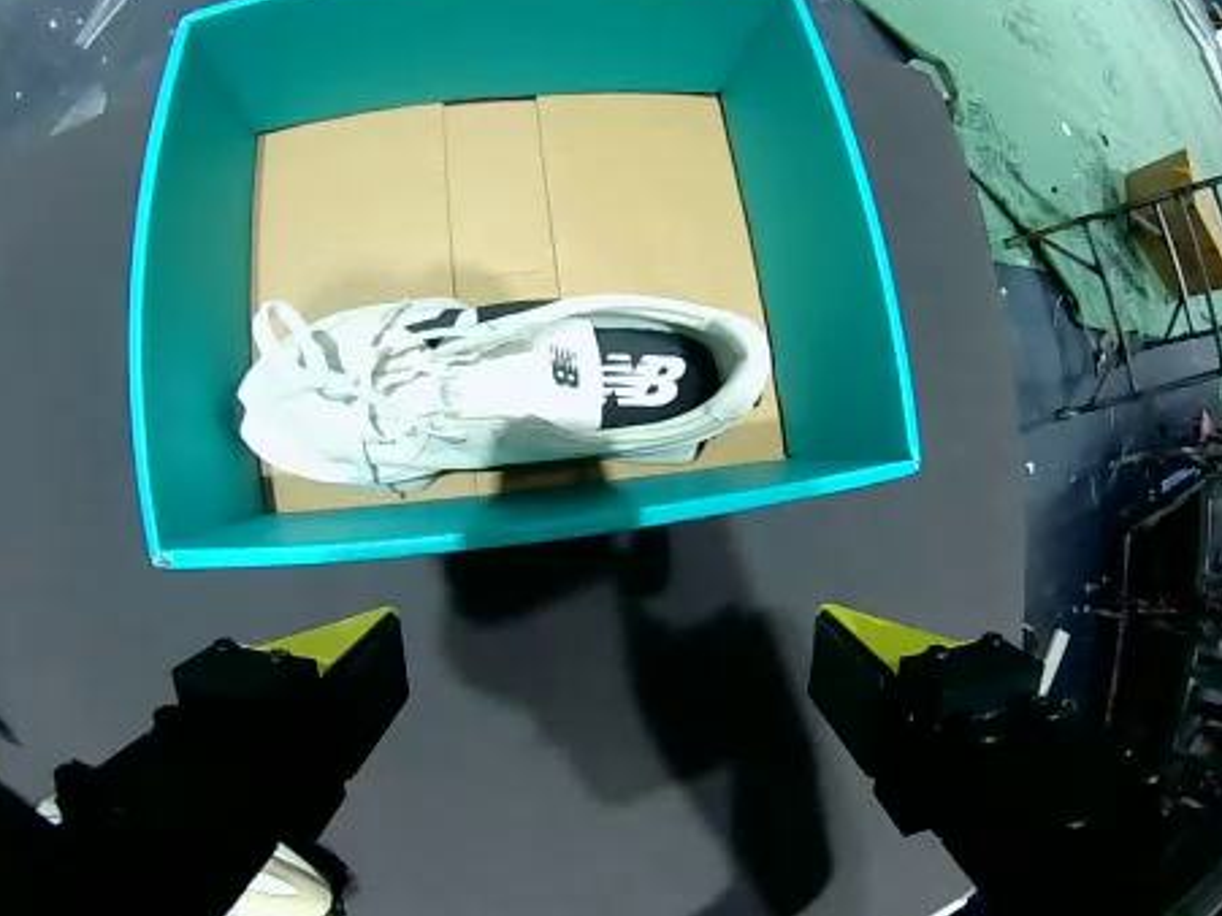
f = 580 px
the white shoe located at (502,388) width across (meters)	0.074
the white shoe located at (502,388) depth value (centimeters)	26.2
